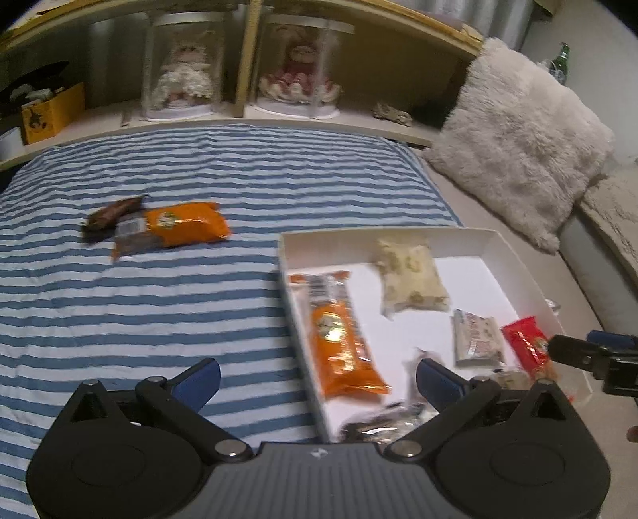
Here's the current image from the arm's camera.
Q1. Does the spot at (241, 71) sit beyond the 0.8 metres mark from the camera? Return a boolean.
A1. False

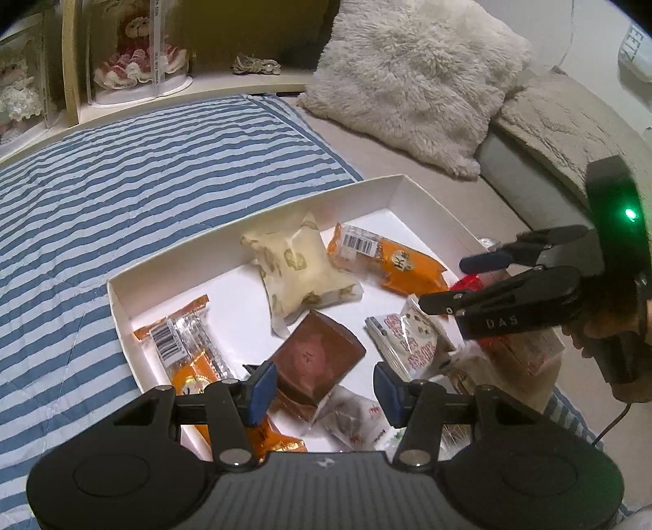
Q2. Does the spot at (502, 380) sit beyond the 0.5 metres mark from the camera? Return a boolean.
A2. False

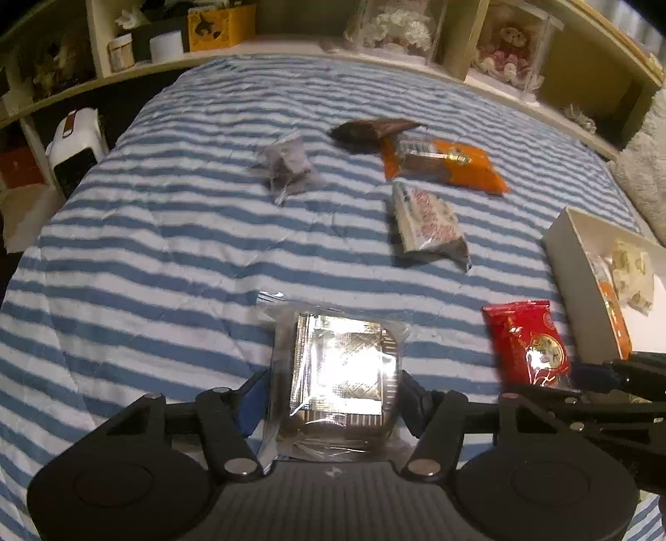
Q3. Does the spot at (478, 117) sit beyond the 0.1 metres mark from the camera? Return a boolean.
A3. True

